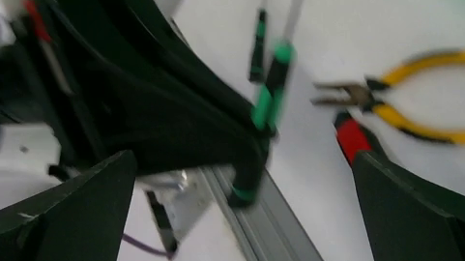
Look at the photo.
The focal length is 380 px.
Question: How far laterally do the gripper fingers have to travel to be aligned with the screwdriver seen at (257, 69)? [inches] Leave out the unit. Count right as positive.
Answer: 0.6

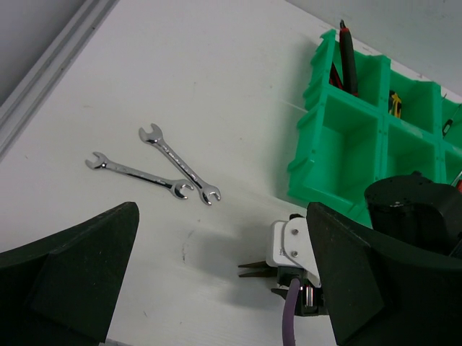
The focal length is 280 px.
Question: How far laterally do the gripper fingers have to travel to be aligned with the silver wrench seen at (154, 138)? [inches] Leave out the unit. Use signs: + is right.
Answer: -4.3

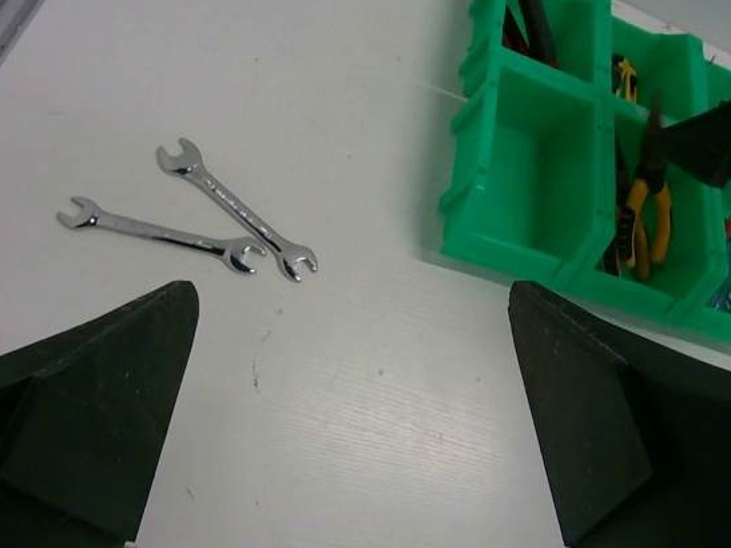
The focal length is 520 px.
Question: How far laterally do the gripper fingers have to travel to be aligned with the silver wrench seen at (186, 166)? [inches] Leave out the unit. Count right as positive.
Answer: -5.5

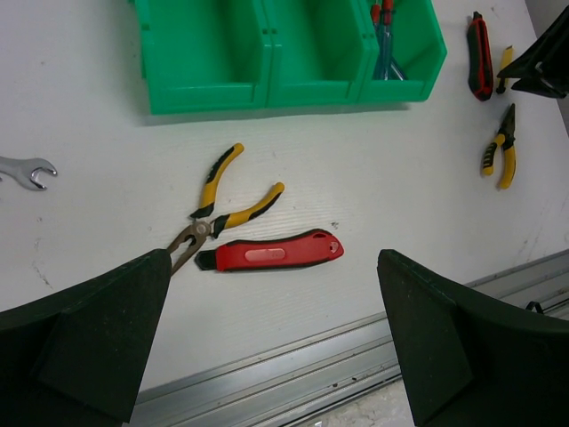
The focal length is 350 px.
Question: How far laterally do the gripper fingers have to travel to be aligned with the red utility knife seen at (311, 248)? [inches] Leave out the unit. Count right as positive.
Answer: 1.3

